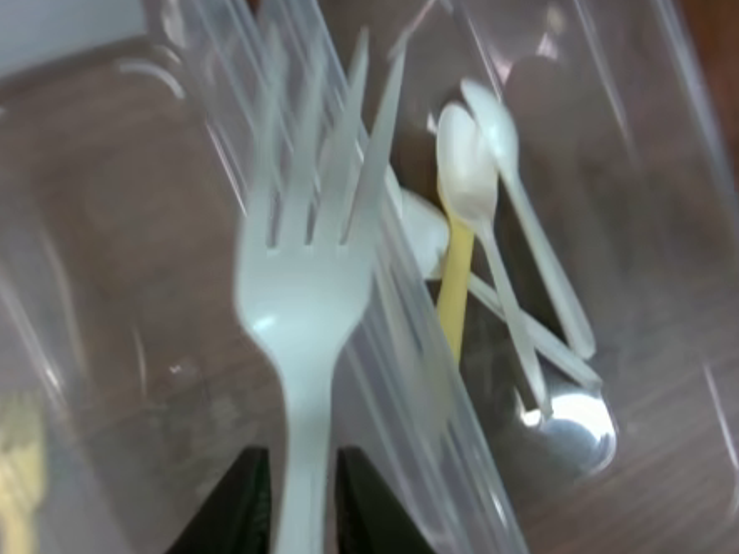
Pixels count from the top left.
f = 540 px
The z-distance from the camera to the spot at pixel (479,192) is 11 inches.
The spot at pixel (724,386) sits 14 inches from the camera.
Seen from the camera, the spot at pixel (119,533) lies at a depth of 9 inches.
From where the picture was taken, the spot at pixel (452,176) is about 11 inches away.
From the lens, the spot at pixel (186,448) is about 10 inches away.
